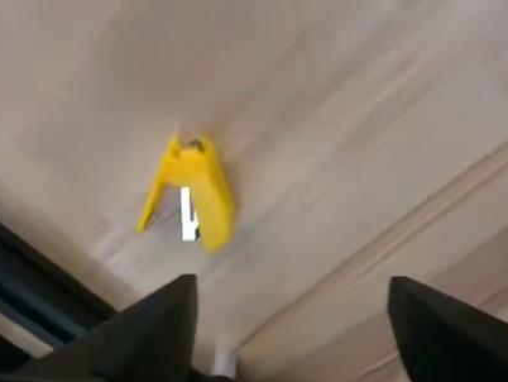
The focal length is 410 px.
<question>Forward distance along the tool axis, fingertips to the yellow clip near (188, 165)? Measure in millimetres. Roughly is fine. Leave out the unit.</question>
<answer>44</answer>
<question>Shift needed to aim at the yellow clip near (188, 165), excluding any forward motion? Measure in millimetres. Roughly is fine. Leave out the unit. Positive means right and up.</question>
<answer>-34, 28</answer>
